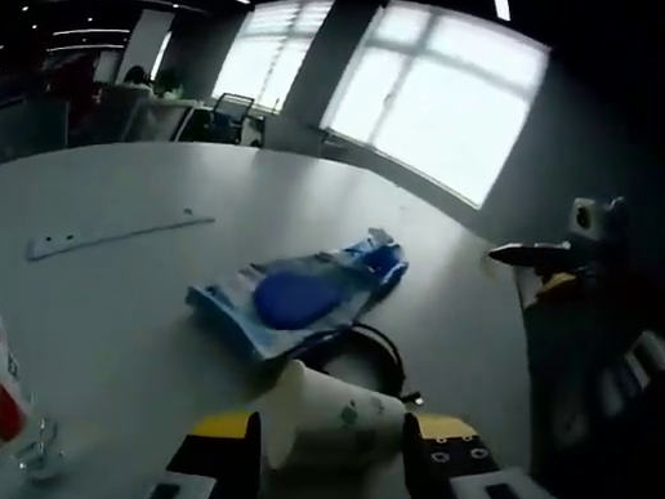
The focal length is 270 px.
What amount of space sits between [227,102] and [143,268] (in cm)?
317.3

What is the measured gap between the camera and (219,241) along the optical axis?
0.359 m

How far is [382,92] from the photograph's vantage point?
2.379m

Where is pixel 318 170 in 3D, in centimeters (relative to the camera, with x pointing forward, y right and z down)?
(90.1, -4.7, -26.7)

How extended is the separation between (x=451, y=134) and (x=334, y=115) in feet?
4.337

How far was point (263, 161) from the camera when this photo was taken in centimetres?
79.8

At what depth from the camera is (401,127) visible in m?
2.336

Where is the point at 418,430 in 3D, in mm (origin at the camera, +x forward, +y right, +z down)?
(81, 31, 65)

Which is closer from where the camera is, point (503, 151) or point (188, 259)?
point (188, 259)

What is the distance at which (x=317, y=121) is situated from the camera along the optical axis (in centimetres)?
283.4

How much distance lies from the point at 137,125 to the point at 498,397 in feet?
4.960

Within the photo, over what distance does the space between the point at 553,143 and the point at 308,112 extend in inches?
98.18

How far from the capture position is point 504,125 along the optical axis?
5.611 ft

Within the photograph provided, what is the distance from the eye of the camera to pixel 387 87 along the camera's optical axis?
2.329 metres

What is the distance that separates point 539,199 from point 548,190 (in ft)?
0.358

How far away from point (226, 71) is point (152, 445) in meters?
5.016

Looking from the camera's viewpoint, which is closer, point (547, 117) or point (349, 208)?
point (349, 208)

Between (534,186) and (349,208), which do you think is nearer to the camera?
(349,208)

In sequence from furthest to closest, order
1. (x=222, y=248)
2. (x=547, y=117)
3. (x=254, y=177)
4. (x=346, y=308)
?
(x=547, y=117) → (x=254, y=177) → (x=222, y=248) → (x=346, y=308)

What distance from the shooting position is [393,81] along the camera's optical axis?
2.268 m

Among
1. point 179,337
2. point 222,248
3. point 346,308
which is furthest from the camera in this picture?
point 222,248

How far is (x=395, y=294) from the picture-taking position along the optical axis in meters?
0.391

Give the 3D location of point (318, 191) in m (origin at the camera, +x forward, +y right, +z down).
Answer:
(0.701, -0.036, -0.151)
